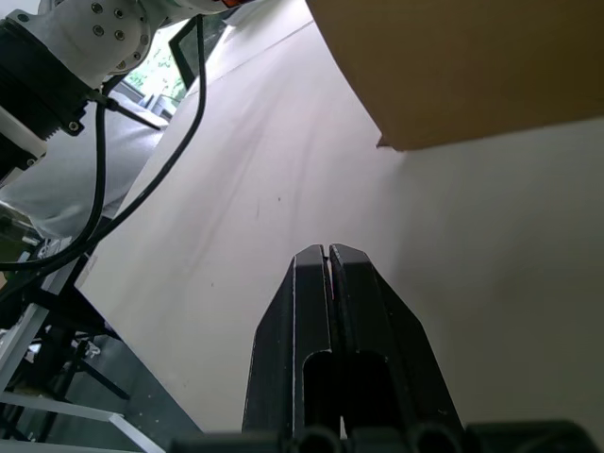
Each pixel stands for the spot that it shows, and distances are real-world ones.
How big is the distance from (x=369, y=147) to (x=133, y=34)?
0.156m

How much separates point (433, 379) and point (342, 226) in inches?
5.30

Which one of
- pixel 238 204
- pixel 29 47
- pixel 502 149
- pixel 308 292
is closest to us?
pixel 308 292

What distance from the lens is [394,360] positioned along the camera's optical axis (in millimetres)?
60

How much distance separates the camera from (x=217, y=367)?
0.209m

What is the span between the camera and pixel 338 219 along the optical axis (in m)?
0.197

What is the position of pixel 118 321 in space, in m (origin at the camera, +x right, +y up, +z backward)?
(-0.167, -0.088, -0.348)

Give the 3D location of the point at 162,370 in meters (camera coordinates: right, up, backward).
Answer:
(-0.091, -0.097, -0.252)

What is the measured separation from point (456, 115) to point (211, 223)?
0.212 meters

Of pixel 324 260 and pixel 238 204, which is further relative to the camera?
pixel 238 204

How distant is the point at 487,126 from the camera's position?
150 millimetres

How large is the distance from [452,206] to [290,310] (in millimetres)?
105

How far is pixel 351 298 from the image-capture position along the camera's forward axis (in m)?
0.070

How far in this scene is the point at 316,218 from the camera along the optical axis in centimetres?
21.1

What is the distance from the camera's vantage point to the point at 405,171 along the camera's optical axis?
0.178 meters

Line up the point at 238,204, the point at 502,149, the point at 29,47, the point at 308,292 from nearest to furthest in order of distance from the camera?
the point at 308,292
the point at 502,149
the point at 29,47
the point at 238,204

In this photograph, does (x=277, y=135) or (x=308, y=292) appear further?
(x=277, y=135)

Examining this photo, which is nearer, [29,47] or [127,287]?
[29,47]

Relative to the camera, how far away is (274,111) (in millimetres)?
330

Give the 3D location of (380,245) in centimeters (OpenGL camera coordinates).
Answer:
(3.8, -0.8, -16.7)

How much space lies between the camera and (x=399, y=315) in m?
0.069

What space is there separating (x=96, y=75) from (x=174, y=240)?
0.161 metres

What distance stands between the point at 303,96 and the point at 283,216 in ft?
0.391
